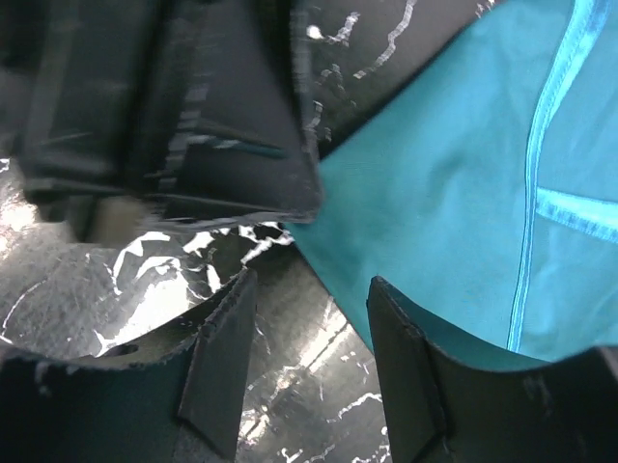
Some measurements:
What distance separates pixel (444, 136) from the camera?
Somewhere near 0.196 m.
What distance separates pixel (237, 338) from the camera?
Somewhere near 0.117 m.
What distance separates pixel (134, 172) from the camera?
Somewhere near 0.068 m.
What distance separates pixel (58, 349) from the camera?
Somewhere near 0.170 m.
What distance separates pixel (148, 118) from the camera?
Somewhere near 0.065 m.
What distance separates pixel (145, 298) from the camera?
Somewhere near 0.176 m.
